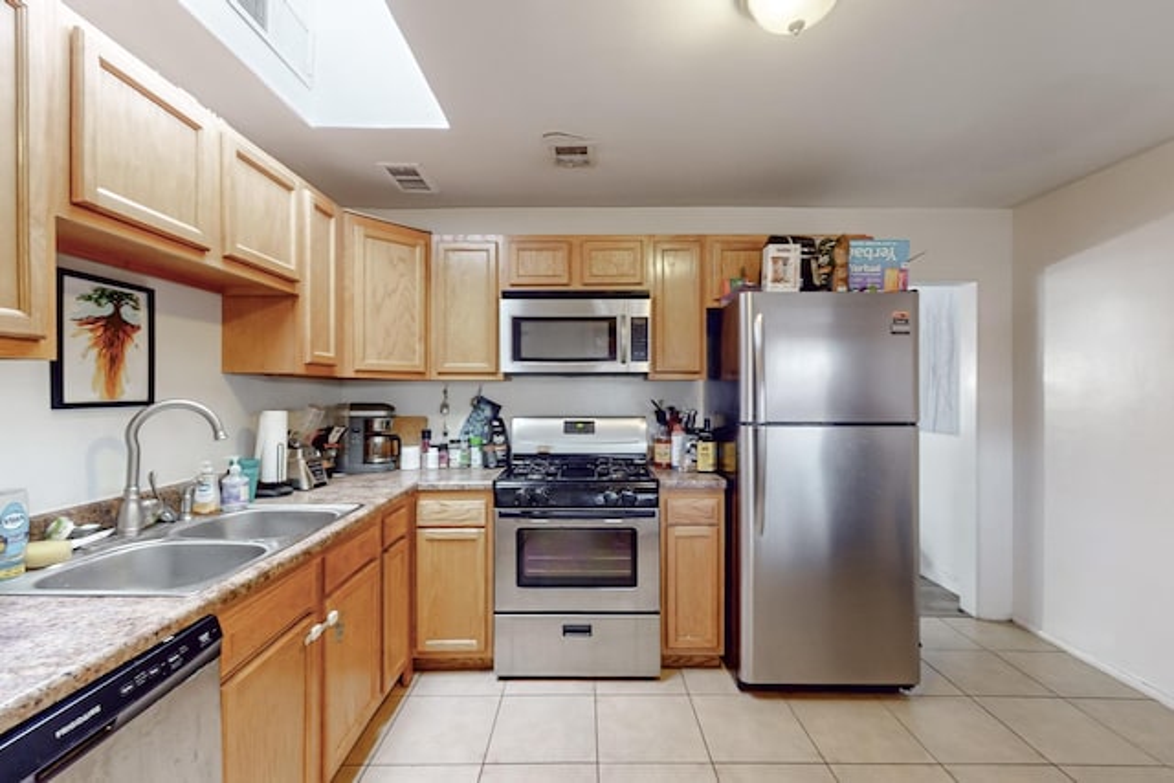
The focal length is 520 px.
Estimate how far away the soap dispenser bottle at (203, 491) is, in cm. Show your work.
Endpoints: (205, 461), (205, 515)
Physical size: about 18.8 cm
Apparent size = 515 - 461 = 54 px
Depth = focal length * physical size / apparent size = 520 * 18.8 / 54 = 181.0 cm
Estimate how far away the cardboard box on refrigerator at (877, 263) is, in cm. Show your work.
Endpoints: (847, 261), (909, 261)
Physical size: about 28.2 cm
Apparent size = 909 - 847 = 62 px
Depth = focal length * physical size / apparent size = 520 * 28.2 / 62 = 236.5 cm
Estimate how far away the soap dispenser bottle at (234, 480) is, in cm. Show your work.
Endpoints: (234, 456), (236, 509)
Physical size: about 19.5 cm
Apparent size = sqrt((236 - 234)^2 + (509 - 456)^2) = 53 px
Depth = focal length * physical size / apparent size = 520 * 19.5 / 53 = 191.3 cm
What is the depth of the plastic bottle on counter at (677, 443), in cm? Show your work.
Endpoints: (678, 421), (678, 470)
Physical size: about 26.6 cm
Apparent size = 470 - 421 = 49 px
Depth = focal length * physical size / apparent size = 520 * 26.6 / 49 = 282.3 cm
